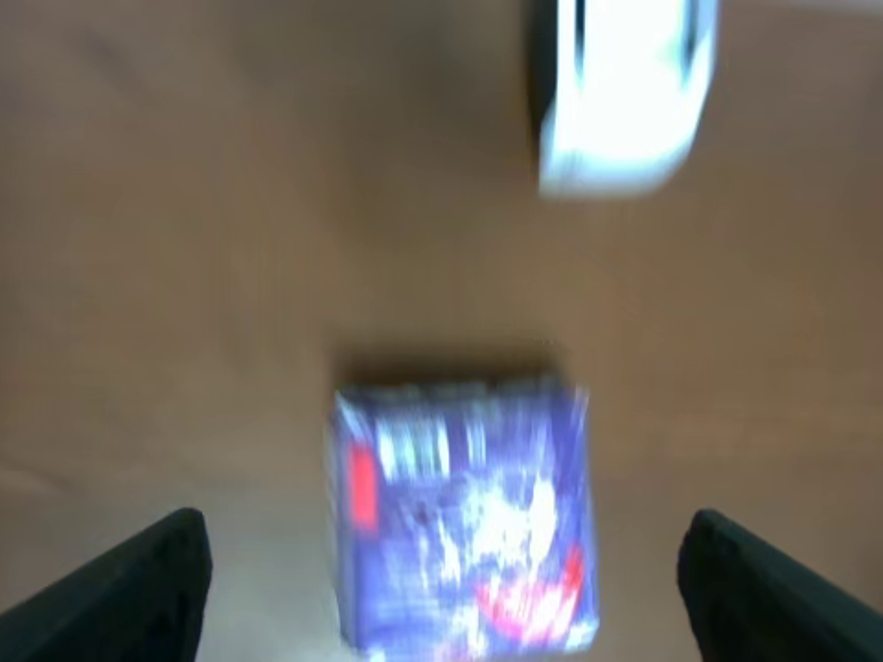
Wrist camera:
(1) How far across, left or right, is the purple packet at 460,458 from the jaws? I need it in cm. Reply in plain English.
Solution: 1.0 centimetres to the right or so.
(2) How far is the barcode label at 411,440 from where the fingertips are? I need it in cm. Reply in plain English.
Solution: The gap is 19.5 centimetres.
(3) With 7.7 centimetres more along my pointing direction, would I still be short of the purple packet at 460,458?
Solution: yes
